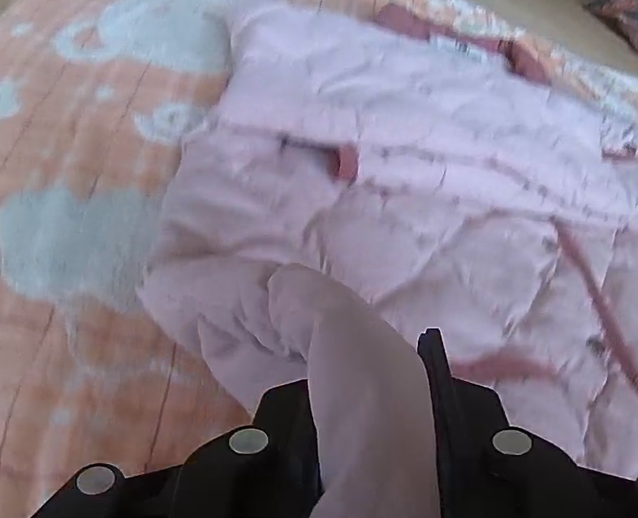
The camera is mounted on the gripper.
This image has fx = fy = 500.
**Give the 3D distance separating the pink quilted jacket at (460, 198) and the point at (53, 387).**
Estimated: 11.9 inches.

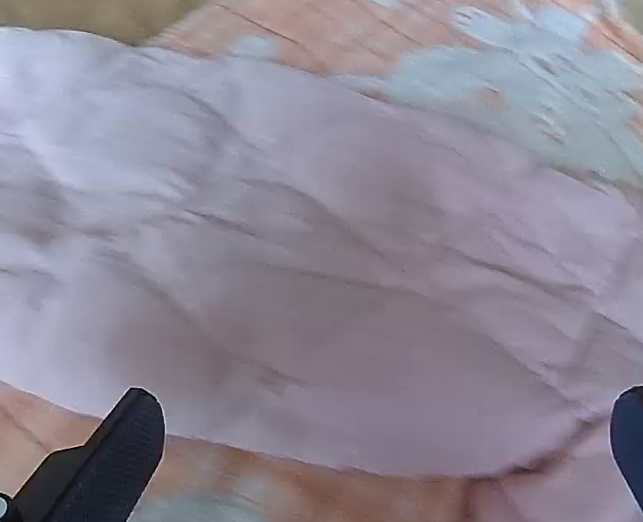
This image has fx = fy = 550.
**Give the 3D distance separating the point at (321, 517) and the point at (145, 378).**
Estimated: 3.2 inches.

